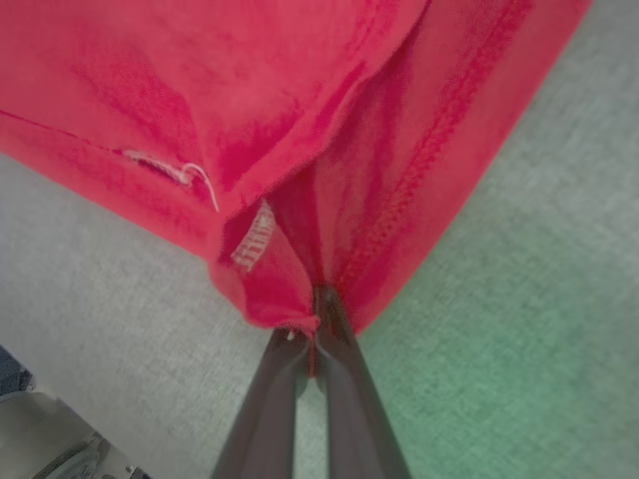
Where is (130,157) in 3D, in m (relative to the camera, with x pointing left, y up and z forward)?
(0.059, 0.025, 0.098)

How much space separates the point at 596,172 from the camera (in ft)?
0.252

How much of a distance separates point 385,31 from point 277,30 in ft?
0.087

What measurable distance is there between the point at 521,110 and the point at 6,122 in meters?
0.156

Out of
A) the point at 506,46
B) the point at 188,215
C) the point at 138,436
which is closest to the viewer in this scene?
the point at 506,46

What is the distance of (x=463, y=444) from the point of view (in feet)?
0.312

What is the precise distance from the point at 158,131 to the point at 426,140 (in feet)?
0.246

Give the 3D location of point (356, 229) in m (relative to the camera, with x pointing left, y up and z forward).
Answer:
(-0.010, 0.002, 0.088)

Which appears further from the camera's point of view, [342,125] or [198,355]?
[198,355]

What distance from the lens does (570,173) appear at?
7.8cm

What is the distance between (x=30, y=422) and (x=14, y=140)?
0.301 m

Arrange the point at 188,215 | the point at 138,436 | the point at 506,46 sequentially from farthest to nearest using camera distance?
the point at 138,436 → the point at 188,215 → the point at 506,46

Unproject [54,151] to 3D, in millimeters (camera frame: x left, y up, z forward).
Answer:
(87, 29, 101)

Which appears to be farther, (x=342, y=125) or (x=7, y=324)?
(x=7, y=324)

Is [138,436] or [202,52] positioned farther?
[138,436]

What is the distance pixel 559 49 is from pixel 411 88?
32mm

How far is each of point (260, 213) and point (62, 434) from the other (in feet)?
1.137

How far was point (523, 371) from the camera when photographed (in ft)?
0.289

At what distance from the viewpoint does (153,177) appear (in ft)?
0.320

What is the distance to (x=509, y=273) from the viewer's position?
0.084 m

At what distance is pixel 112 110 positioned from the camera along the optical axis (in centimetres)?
9.6

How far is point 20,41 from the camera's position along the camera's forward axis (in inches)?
3.74

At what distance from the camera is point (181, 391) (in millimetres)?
115
